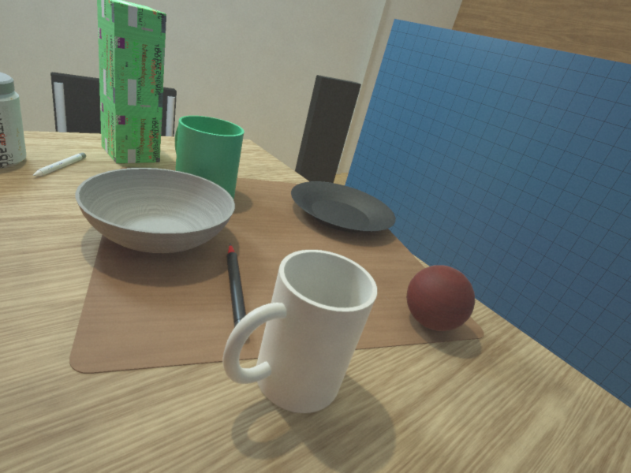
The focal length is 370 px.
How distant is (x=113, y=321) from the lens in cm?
29.9

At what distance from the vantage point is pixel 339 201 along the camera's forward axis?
62.4cm

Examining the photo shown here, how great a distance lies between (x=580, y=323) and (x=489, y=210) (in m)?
0.269

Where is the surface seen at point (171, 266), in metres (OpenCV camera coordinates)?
(-0.145, 0.030, 0.377)

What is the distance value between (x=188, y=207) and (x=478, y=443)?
0.383 m

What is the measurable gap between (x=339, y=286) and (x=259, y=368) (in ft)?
0.273

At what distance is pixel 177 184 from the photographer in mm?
464

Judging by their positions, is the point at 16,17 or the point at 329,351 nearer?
the point at 329,351

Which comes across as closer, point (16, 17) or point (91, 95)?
point (91, 95)

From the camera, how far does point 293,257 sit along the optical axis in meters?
0.265

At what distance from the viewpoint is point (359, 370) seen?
31.8cm

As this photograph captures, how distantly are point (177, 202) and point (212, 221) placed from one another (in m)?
0.059

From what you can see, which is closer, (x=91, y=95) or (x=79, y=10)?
(x=91, y=95)

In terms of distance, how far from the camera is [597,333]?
0.674m

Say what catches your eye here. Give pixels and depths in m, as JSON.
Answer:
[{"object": "ball", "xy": [440, 298], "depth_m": 0.352}, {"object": "mug", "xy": [209, 150], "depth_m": 0.469}, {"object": "pen", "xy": [59, 164], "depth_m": 0.495}]

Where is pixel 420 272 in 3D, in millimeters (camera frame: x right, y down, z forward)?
(107, 37, 382)

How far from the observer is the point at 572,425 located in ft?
1.055

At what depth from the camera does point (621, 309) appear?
643 millimetres
